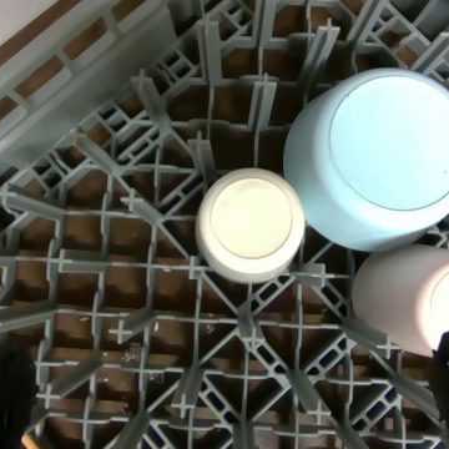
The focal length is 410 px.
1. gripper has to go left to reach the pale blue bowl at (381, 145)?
No
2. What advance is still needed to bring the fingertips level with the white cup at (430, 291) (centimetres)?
11.4
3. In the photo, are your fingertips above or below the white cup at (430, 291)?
Below
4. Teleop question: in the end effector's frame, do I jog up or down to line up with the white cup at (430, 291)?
down
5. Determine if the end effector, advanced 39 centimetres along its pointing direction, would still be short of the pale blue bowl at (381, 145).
No
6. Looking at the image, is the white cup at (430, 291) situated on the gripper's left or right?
right
